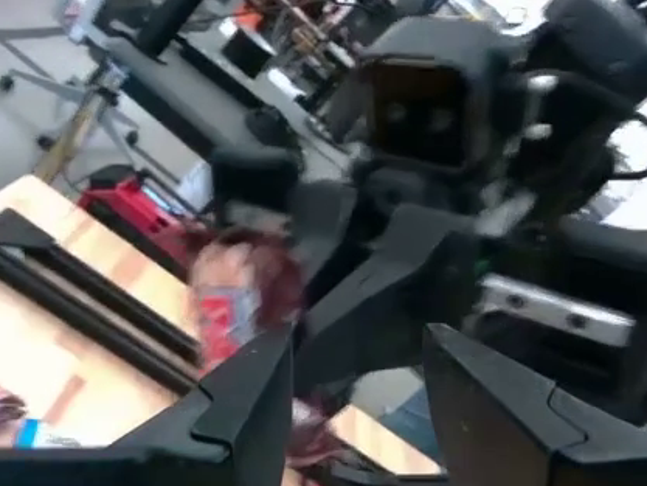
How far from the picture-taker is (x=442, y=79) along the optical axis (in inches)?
6.70

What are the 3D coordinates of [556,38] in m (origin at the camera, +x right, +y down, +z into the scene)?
(0.097, -0.085, 0.212)

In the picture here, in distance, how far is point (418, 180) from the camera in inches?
7.44

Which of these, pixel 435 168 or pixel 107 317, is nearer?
pixel 435 168

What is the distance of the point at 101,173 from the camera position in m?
1.610

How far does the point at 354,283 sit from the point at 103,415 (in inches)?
16.07

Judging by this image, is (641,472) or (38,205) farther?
(38,205)

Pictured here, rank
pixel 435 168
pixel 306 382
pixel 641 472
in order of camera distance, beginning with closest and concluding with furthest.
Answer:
pixel 641 472 → pixel 306 382 → pixel 435 168

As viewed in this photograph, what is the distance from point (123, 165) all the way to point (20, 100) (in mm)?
951

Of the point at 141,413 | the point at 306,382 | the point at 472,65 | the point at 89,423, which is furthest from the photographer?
the point at 141,413

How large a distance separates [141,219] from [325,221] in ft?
4.930

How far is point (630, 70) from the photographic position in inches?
7.83

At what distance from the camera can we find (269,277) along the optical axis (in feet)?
0.399

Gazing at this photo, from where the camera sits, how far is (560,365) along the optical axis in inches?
6.94

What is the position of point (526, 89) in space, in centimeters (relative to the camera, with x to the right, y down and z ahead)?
(7.0, -5.3, 17.5)

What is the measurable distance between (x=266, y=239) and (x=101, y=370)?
0.451 metres

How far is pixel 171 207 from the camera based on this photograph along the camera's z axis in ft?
5.665

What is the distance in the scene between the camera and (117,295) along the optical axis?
0.566 metres

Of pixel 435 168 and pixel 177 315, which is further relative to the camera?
pixel 177 315

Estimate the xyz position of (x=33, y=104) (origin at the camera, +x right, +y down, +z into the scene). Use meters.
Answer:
(-1.329, -0.632, 2.277)

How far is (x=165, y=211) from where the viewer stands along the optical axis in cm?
167.0

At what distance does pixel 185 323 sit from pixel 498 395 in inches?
23.81
